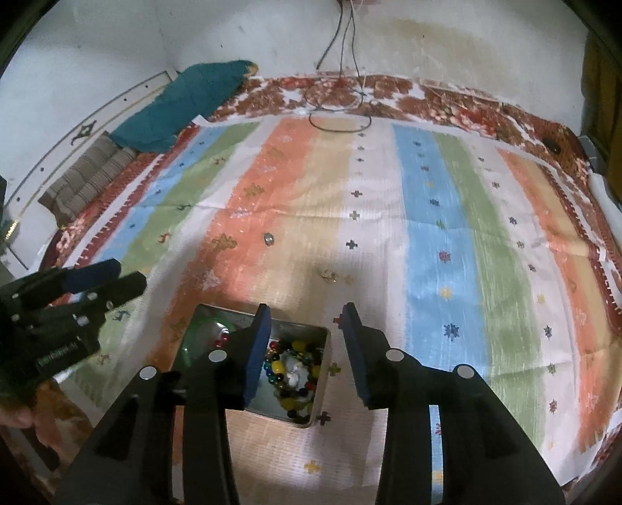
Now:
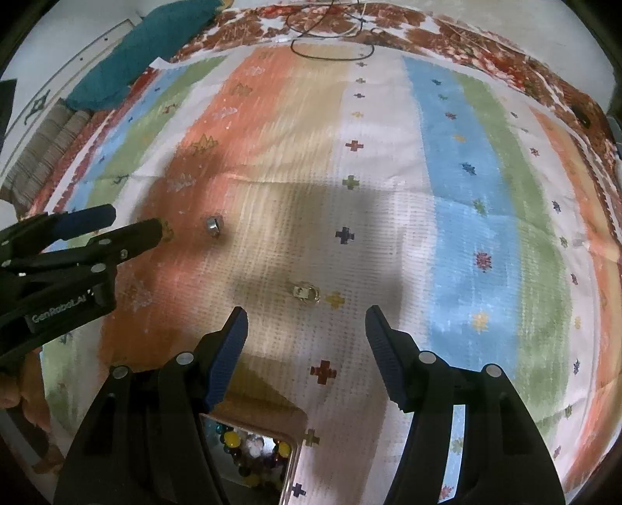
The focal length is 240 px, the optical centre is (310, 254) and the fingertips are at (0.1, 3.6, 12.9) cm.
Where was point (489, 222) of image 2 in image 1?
[448, 233]
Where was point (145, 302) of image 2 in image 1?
[214, 283]
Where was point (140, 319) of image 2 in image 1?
[208, 295]
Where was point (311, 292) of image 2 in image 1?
[333, 275]
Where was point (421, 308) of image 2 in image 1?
[402, 283]
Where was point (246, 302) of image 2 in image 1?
[291, 281]
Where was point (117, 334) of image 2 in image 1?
[185, 305]
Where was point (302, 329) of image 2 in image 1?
[327, 296]
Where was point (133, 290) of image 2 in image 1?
[204, 276]
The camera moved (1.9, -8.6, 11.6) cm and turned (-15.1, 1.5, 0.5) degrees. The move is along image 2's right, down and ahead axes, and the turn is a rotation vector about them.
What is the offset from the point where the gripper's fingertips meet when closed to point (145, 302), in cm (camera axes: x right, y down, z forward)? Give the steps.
In image 1: (214, 283)
Lens distortion: too large to triangulate
Estimated depth: about 18.9 cm
Right of the camera: about -15.9 cm
Down from the camera: about 4.6 cm
From the fingertips = (right, down, depth) - fingertips = (-15.9, 4.6, 18.9) - (0.1, 3.6, 12.9) = (-16.0, 1.0, 6.0) cm
Between the fingers? no
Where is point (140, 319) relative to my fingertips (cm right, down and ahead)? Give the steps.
In image 1: (208, 295)
Lens distortion: too large to triangulate
Estimated depth: about 18.3 cm
Right of the camera: about -16.4 cm
Down from the camera: about 6.2 cm
From the fingertips = (right, down, depth) - fingertips = (-16.4, 6.2, 18.3) - (0.1, 3.6, 12.9) = (-16.5, 2.6, 5.4) cm
Between the fingers? no
